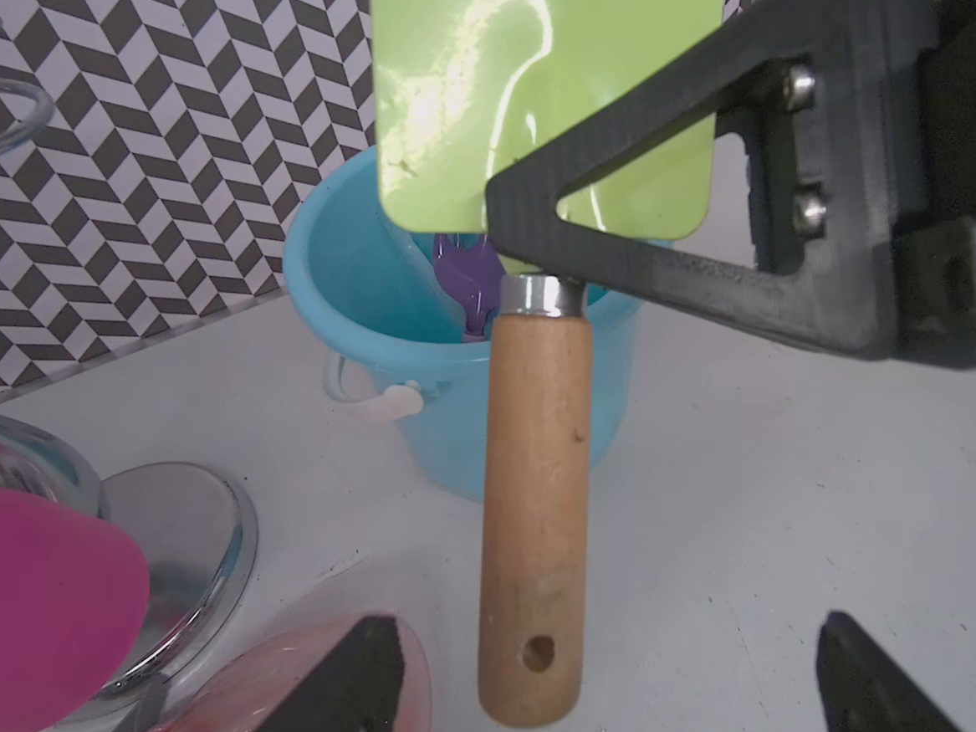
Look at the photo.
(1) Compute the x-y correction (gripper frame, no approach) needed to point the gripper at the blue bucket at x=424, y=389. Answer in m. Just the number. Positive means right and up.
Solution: [-0.067, -0.076]
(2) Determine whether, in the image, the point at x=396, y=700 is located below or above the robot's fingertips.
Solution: below
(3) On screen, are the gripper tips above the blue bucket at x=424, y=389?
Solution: no
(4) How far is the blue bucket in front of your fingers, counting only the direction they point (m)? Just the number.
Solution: 0.165
